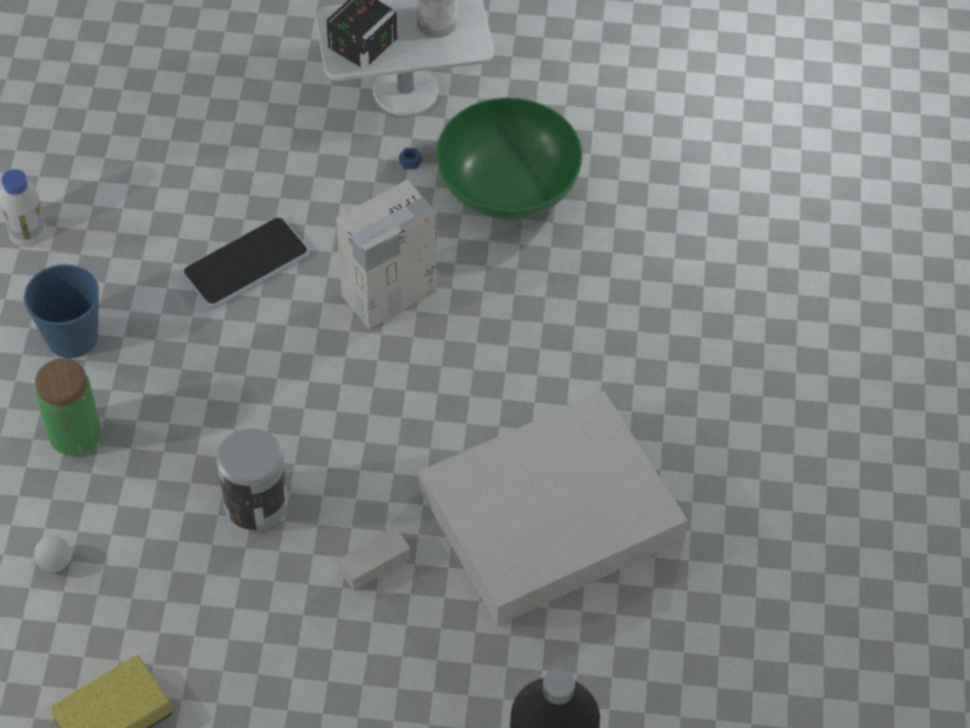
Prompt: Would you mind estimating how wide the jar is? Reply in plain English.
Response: In reality, the jar is 0.06 m wide.

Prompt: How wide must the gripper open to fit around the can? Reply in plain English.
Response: The can has a width of 0.07 m.

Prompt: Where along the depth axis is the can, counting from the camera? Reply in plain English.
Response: The depth of the can is 2.38 m.

